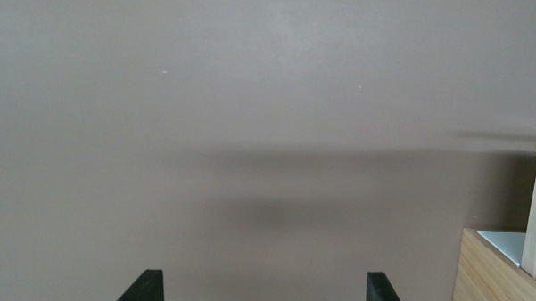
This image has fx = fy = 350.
Q1. How much more forward travel do the fingers need to be level with the box at (498, 296) in m? Reply in plain English.
A1. It's 0.255m.

Q2. In the wrist camera image, what side-to-side and up-down translation aligns the tool tip with the box at (498, 296) in m? Reply in plain English.
A2. 0.275m right and 0.147m down should do it.

